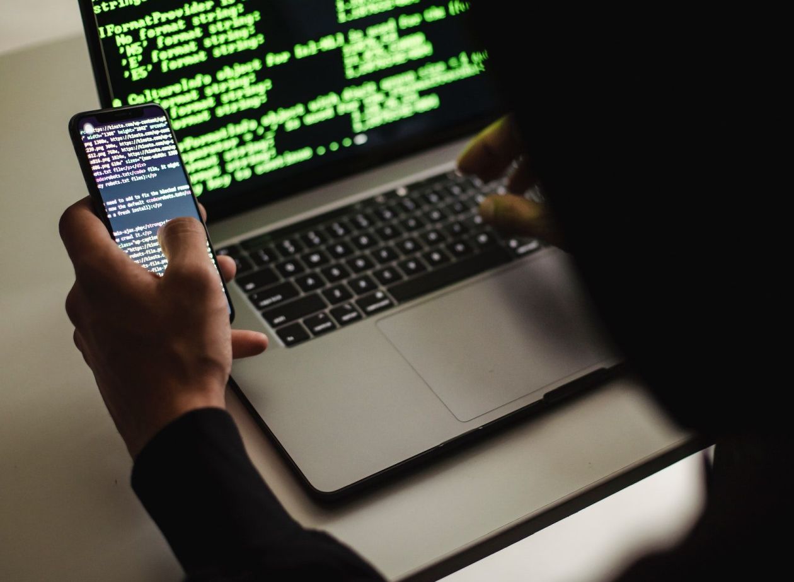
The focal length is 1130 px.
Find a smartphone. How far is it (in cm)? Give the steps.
Location: (136, 180)
Edges: (103, 110), (231, 318)
Span in pixels = sqrt((231 - 103)^2 + (318 - 110)^2) = 244 px
Real span: about 14.3 cm
Depth = focal length * real span / span in pixels = 1130 * 14.3 / 244 = 66.2 cm
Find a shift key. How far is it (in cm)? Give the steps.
Location: (293, 309)
Edges: (264, 320), (324, 301)
Span in pixels = sqrt((324 - 264)^2 + (320 - 301)^2) = 63 px
Real span: about 4.0 cm
Depth = focal length * real span / span in pixels = 1130 * 4.0 / 63 = 71.7 cm
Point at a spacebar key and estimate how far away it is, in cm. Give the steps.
Location: (448, 275)
Edges: (392, 296), (508, 254)
Span in pixels = sqrt((508 - 392)^2 + (296 - 254)^2) = 123 px
Real span: about 8.2 cm
Depth = focal length * real span / span in pixels = 1130 * 8.2 / 123 = 75.3 cm
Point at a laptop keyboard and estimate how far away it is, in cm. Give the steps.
Location: (372, 257)
Edges: (245, 293), (536, 241)
Span in pixels = sqrt((536 - 245)^2 + (293 - 241)^2) = 296 px
Real span: about 20.0 cm
Depth = focal length * real span / span in pixels = 1130 * 20.0 / 296 = 76.4 cm
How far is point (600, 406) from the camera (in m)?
0.675
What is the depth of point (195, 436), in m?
0.562
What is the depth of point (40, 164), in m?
0.801
